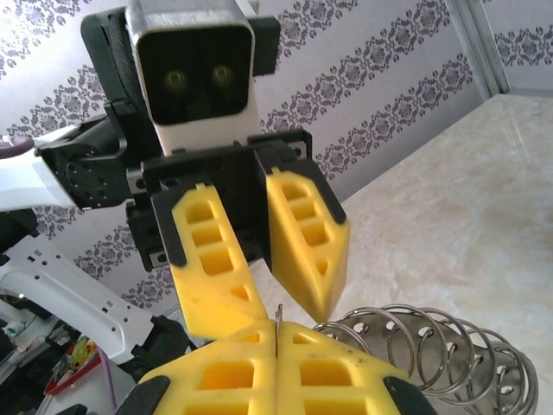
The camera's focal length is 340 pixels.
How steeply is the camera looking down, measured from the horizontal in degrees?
22
